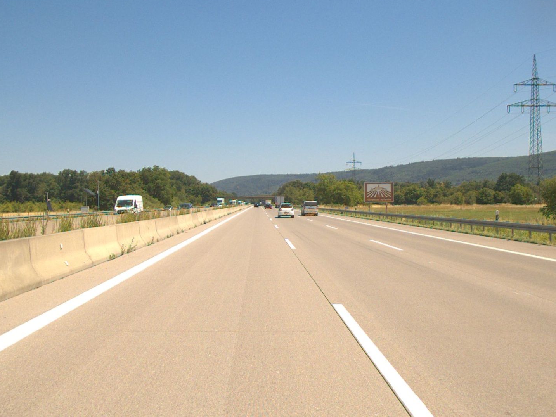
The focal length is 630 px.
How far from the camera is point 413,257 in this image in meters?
18.6

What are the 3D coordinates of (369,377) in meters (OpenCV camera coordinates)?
(0.83, 1.47, 5.70)

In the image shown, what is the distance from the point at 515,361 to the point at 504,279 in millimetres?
7390

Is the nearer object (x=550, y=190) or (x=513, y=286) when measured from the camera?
(x=513, y=286)

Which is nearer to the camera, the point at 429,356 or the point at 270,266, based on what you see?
the point at 429,356

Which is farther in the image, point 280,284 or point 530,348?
point 280,284

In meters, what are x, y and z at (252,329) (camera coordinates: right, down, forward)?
(-0.32, 1.42, 7.75)

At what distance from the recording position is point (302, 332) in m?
7.57

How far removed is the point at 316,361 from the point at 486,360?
1.72 meters

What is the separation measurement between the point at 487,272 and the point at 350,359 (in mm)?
9111

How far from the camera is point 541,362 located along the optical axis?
623cm

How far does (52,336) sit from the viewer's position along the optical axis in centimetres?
726

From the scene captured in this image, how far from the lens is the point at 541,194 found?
40.3 meters

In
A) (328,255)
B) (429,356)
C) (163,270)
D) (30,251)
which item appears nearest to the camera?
(429,356)

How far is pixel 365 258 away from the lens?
17782mm

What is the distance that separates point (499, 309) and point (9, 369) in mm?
6765

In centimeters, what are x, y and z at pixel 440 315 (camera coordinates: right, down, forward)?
(231, 145, 883)

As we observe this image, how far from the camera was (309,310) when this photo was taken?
9069mm

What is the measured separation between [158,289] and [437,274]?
6.38m

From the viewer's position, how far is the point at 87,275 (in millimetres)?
13204

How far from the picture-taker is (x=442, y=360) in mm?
6252

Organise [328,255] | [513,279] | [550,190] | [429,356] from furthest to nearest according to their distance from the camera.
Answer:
[550,190]
[328,255]
[513,279]
[429,356]

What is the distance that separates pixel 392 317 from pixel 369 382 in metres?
3.21
